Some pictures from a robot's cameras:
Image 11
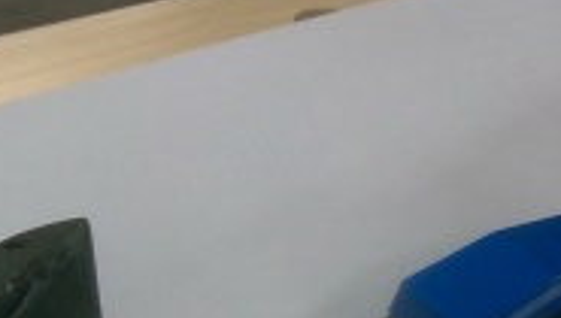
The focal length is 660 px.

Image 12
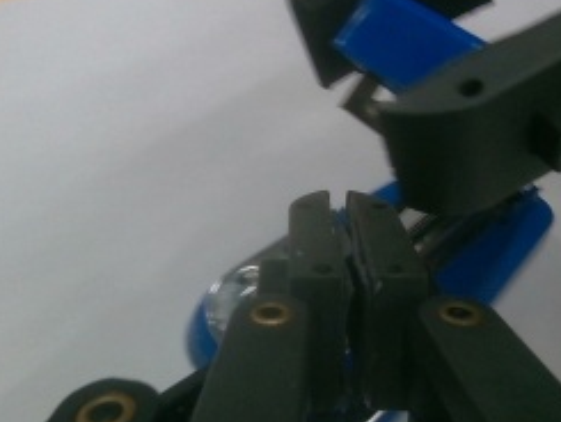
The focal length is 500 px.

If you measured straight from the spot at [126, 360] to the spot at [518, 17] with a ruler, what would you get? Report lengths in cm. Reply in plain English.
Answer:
That's roughly 32.1 cm.
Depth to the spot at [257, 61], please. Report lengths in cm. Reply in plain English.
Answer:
Roughly 24.0 cm.
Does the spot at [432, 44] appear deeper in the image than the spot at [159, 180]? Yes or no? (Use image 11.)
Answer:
yes
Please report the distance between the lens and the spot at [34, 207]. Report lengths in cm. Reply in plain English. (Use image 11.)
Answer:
26.3 cm or so.
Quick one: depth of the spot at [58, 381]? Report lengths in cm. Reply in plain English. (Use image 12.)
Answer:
Approximately 12.5 cm.
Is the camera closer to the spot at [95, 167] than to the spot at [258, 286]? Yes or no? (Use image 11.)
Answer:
no
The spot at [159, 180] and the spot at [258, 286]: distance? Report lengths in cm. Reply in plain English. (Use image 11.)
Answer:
Close to 7.2 cm.
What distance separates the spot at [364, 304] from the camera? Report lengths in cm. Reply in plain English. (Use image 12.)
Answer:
About 6.5 cm.
